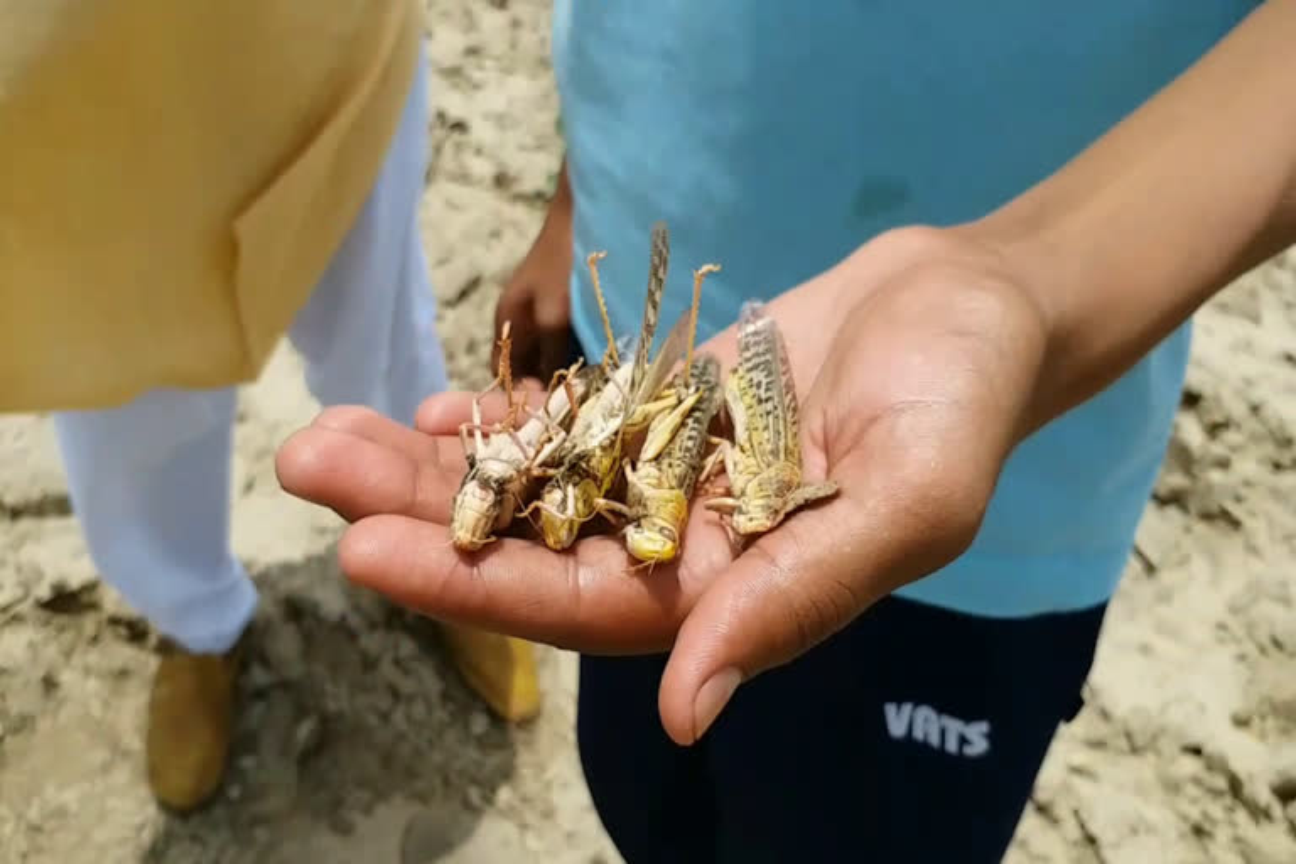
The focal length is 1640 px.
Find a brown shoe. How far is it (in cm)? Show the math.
Location: (189, 726)
Edges: (178, 810), (199, 655)
Size in pixels = √((199 - 178)² + (810 - 655)²) = 156 px
Real size ≈ 15.0 cm
Distance = focal length × real size / size in pixels = 1640 × 15.0 / 156 = 157.7 cm
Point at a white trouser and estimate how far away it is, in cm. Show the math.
Location: (191, 432)
Edges: (115, 584), (424, 63)
Size in pixels = √((424 - 115)² + (584 - 63)²) = 606 px
Real size ≈ 50.0 cm
Distance = focal length × real size / size in pixels = 1640 × 50.0 / 606 = 135.3 cm
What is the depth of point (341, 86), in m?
1.154
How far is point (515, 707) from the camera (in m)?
1.641
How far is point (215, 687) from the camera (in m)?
1.584
